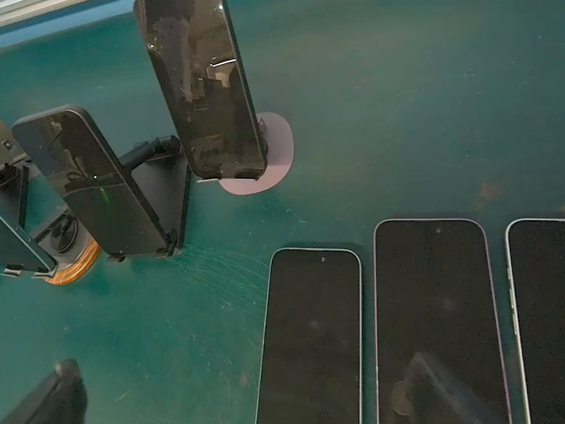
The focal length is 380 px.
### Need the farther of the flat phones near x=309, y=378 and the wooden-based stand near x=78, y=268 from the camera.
The wooden-based stand

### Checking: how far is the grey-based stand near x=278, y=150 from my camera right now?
About 359 mm

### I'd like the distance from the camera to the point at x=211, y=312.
About 324 mm

